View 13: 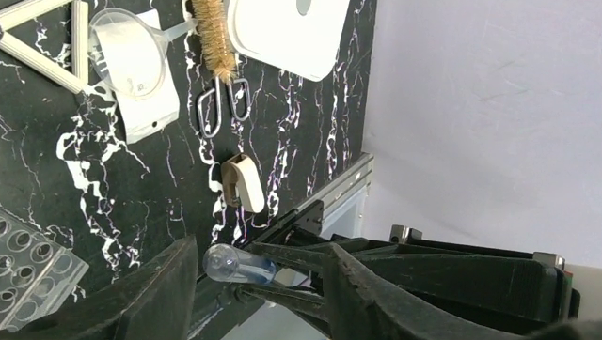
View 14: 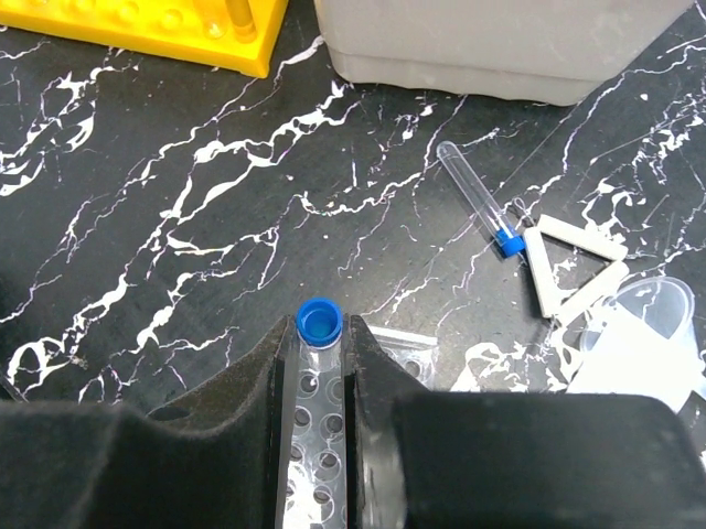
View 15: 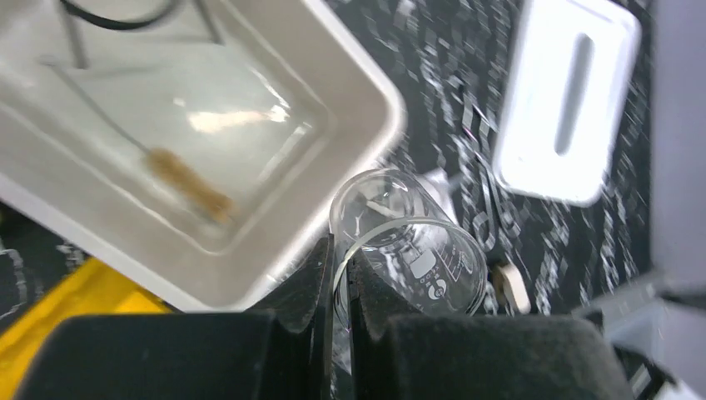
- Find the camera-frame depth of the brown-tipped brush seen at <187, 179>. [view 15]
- 0.349 m.
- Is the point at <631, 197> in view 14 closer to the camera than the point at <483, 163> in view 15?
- Yes.
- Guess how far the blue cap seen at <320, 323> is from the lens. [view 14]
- 0.134 m.
